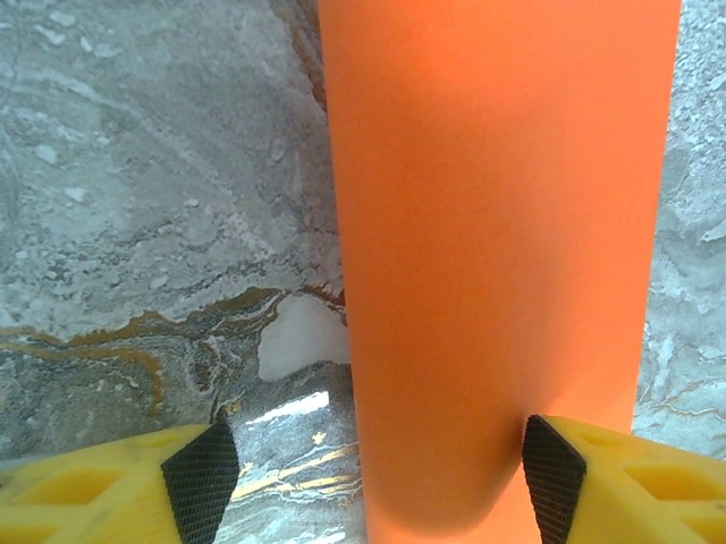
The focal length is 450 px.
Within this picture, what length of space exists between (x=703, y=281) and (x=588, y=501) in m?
0.089

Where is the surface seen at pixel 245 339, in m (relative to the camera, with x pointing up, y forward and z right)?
(-0.013, 0.087, -0.024)

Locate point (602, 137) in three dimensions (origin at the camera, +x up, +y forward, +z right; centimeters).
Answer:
(3.0, 9.9, 5.2)

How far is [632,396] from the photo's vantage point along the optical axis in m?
0.126

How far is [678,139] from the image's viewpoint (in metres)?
0.107

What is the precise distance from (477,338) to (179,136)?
0.070m

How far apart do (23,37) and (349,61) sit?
4.9 centimetres

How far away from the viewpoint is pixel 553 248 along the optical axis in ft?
0.330

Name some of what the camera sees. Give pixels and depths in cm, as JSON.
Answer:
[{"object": "sheet", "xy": [488, 227], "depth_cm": 9.1}]

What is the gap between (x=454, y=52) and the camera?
0.080 metres

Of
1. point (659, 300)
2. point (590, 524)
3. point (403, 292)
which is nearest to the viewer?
point (590, 524)

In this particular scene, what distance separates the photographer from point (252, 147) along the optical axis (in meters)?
0.078

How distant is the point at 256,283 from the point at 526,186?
0.192 feet

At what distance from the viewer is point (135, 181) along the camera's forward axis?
73 mm

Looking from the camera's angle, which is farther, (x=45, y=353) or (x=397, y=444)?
(x=397, y=444)

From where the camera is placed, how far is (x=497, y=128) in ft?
0.286

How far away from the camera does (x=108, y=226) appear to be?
74mm

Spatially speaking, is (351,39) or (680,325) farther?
(680,325)
